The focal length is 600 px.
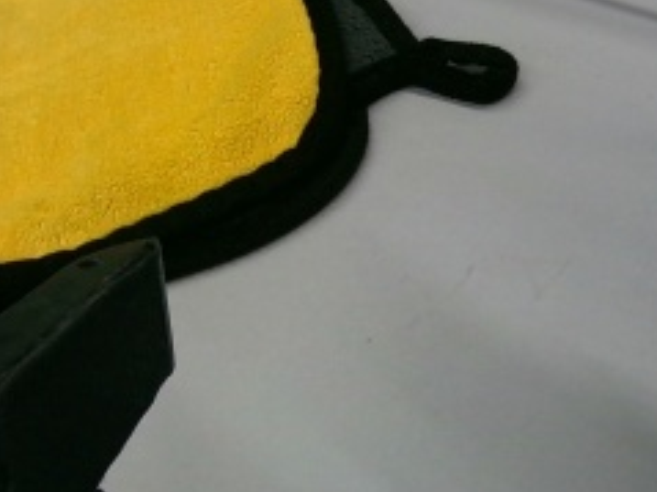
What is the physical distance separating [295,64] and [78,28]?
0.11 meters

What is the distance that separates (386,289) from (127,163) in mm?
96

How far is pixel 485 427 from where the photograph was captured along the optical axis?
13.1cm

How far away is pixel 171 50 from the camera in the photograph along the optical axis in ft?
0.74

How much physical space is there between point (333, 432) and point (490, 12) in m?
0.16

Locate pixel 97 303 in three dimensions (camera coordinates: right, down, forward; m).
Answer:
(-0.027, 0.007, 0.076)

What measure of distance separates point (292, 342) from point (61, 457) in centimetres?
9.0

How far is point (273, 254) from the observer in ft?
0.58

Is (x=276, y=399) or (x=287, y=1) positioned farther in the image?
(x=287, y=1)

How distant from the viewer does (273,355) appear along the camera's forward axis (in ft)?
0.52

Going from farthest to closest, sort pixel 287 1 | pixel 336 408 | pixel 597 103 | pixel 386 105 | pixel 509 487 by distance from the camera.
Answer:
1. pixel 287 1
2. pixel 386 105
3. pixel 597 103
4. pixel 336 408
5. pixel 509 487

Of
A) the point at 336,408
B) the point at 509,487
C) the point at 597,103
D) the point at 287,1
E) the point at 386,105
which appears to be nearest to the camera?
the point at 509,487

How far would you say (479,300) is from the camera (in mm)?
148

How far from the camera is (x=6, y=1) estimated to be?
0.29 meters

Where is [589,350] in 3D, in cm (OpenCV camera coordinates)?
(6.0, 2.4, 13.2)

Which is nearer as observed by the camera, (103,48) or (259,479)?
(259,479)

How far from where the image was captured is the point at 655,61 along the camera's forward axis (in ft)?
0.57

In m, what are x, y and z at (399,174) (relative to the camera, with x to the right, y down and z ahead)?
(0.022, -0.022, 0.180)

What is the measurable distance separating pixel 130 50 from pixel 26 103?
0.04 meters

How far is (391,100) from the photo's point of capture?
0.656ft

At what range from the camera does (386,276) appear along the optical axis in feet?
0.53

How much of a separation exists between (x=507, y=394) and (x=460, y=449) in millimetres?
16

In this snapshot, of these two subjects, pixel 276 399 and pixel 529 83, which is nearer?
pixel 276 399
